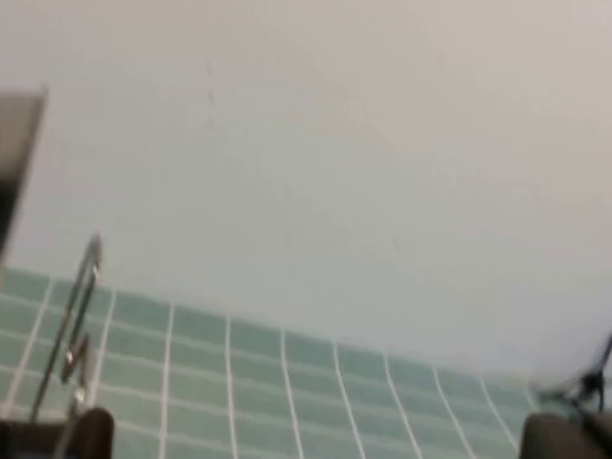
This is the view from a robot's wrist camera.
<question>What's the length of the vector from pixel column 315, row 194 to pixel column 257, row 346 in centimeters? Reply in plain English.</question>
<answer>The vector from pixel column 315, row 194 to pixel column 257, row 346 has a length of 13.4 cm.</answer>
<question>Depth to pixel column 257, row 346, please. [centimeters] Reply in plain English.</question>
<answer>The distance between the lens and pixel column 257, row 346 is 60.0 cm.</answer>
<question>Distance of pixel column 549, row 84 relative to pixel column 383, row 322 in centimeters? Reply in plain English.</question>
<answer>From pixel column 383, row 322 to pixel column 549, row 84 it is 24.1 cm.</answer>
<question>What depth does the camera see pixel column 549, row 84 at in centimeters? Reply in plain English.</question>
<answer>Pixel column 549, row 84 sits 63.9 cm from the camera.</answer>
<question>Would you say pixel column 383, row 322 is behind pixel column 53, row 211, depth-wise, from the camera's view?</question>
<answer>Yes</answer>
<question>What's the distance to pixel column 285, row 311 from the camera position in centimeters? Reply in plain English.</question>
<answer>From where the picture was taken, pixel column 285, row 311 is about 65.5 cm away.</answer>
<question>Work out how far pixel column 282, row 170 is from the camera's viewpoint. [centimeters] Reply in plain English.</question>
<answer>The depth of pixel column 282, row 170 is 62.1 cm.</answer>
